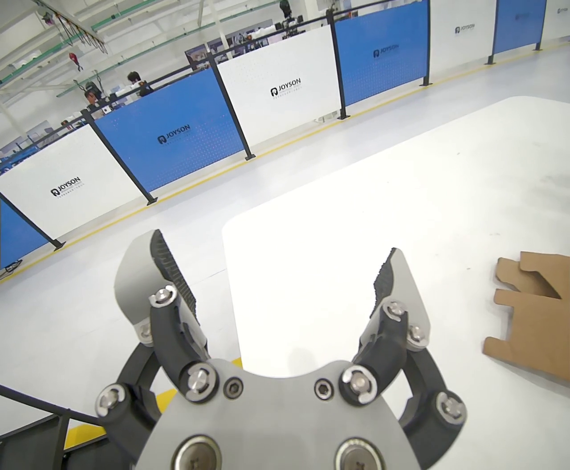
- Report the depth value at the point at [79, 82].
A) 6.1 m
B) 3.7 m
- B)
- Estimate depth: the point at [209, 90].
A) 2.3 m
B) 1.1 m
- A)
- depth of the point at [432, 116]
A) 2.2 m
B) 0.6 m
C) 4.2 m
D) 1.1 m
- A)
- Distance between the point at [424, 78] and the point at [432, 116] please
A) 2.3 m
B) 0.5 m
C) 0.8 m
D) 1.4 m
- D)
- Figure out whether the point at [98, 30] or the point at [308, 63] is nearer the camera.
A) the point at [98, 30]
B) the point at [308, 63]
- B)
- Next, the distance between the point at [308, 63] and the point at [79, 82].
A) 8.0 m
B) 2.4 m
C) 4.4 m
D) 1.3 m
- C)
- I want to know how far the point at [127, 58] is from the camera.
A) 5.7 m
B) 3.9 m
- B)
